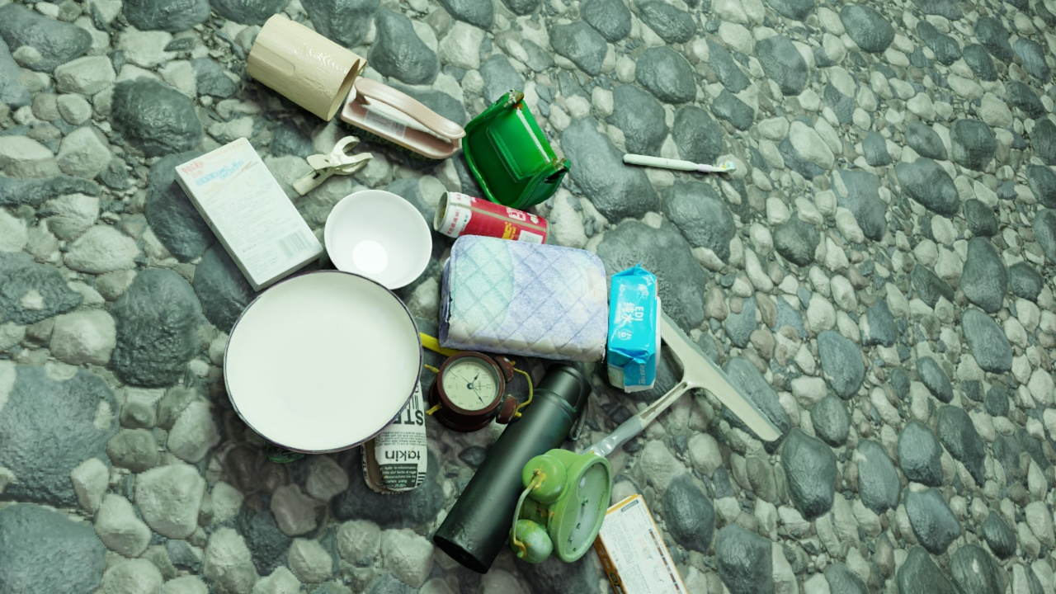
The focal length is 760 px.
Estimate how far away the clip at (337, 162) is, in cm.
88.4
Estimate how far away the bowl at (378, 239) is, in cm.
85.4
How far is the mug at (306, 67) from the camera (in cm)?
89.7
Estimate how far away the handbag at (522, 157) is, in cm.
94.1
